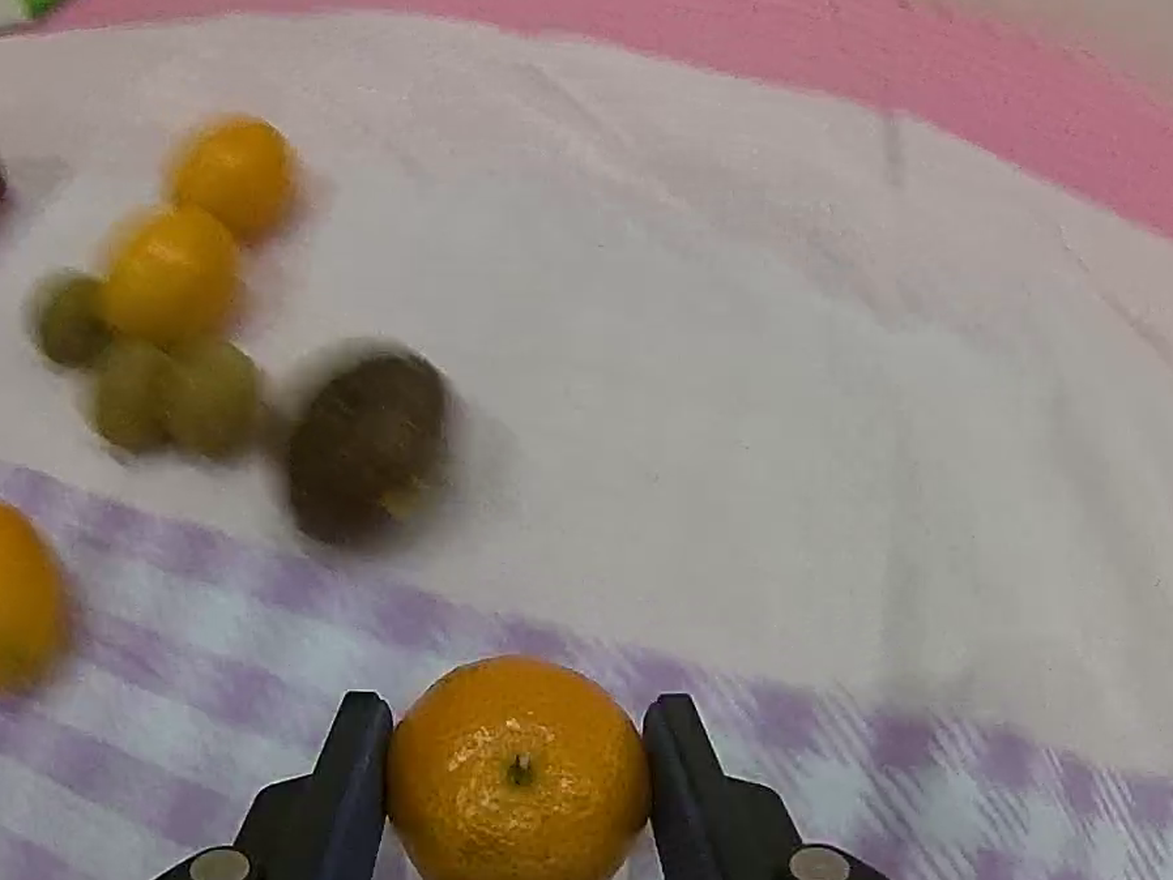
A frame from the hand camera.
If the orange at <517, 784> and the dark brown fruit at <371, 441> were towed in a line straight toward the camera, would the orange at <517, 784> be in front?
Yes
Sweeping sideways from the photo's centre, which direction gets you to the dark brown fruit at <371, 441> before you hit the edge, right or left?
Left
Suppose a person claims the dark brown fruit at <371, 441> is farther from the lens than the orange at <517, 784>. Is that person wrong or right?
Right
